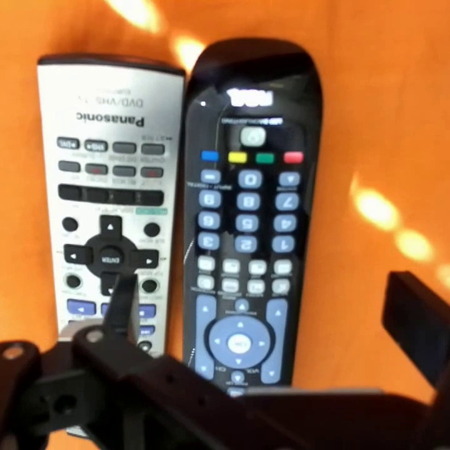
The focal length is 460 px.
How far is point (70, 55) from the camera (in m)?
0.15
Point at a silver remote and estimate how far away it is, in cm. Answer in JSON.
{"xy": [109, 95], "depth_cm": 15.6}
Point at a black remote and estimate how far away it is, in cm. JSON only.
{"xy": [254, 100], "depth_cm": 15.9}
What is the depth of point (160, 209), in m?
0.18
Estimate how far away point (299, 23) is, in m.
0.17
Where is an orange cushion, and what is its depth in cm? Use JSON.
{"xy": [448, 72], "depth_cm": 18.1}
